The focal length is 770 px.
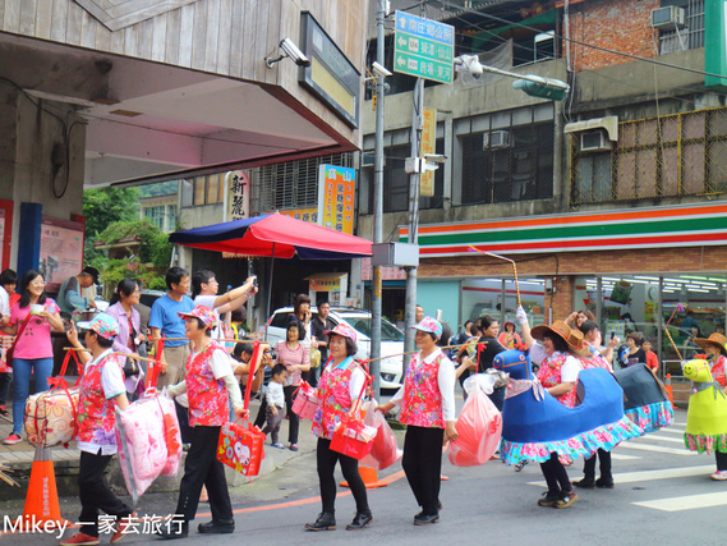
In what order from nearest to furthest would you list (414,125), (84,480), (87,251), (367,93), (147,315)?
(84,480)
(147,315)
(414,125)
(367,93)
(87,251)

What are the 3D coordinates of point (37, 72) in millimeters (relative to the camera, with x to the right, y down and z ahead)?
(-3846, -2367, 8984)

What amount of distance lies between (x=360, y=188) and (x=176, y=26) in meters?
19.3

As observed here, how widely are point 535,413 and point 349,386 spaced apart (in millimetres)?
1717

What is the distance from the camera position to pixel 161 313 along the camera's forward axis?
739 centimetres

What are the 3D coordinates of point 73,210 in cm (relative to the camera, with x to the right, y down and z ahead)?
(-404, -87, 1061)

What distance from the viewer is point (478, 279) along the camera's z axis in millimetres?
22701

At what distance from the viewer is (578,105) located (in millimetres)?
20433

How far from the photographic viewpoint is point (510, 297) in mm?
22055

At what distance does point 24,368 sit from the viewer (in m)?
7.28

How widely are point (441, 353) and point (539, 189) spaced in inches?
634

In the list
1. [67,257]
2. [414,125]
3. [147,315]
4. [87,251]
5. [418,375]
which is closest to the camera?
[418,375]

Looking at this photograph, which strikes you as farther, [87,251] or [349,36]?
[87,251]

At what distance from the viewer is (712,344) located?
858 centimetres

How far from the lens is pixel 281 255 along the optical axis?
10.7 meters

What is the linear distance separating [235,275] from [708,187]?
1839 cm

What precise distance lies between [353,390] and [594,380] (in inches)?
97.0

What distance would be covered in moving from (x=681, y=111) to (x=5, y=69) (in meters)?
15.2

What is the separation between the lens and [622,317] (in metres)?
19.4

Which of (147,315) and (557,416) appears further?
(147,315)

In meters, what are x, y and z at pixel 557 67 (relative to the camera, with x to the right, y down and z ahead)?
(5.36, -5.67, 21.18)

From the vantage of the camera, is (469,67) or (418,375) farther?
(469,67)

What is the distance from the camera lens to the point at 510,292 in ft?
72.5
